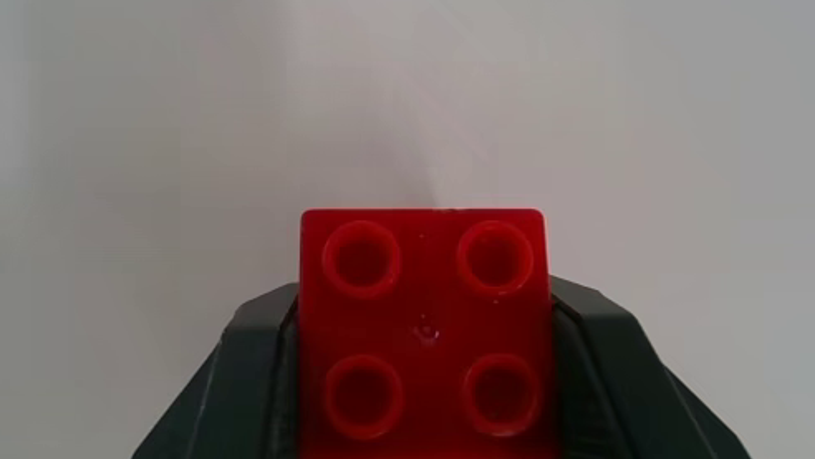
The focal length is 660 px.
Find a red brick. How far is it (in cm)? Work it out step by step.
Pixel: (424, 333)
Edge pixels: (299, 337), (551, 335)
Apparent size = √((551 − 299)² + (337 − 335)²) = 252 px
True size ≈ 3.0 cm
Distance from the camera = focal length × true size / apparent size = 660 × 3.0 / 252 = 7.9 cm
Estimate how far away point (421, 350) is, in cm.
7.9
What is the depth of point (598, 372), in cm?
6.8
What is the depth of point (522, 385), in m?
0.078
